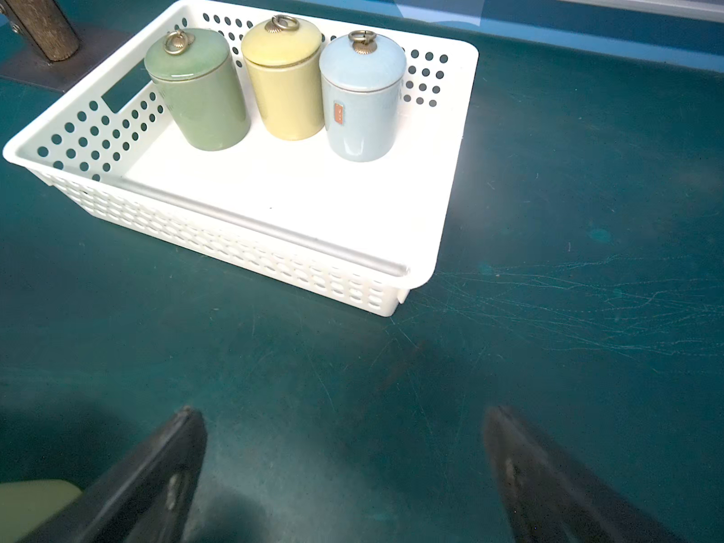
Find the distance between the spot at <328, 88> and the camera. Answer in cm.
The depth is 27.2 cm.

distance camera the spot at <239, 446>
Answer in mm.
It's 214 mm away.

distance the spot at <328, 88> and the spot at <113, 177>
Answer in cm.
Around 24.1 cm.

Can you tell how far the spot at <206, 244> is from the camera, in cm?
I'd estimate 25.7 cm.

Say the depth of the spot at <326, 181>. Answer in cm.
It's 32.5 cm away.

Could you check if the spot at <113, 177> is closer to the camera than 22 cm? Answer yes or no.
no

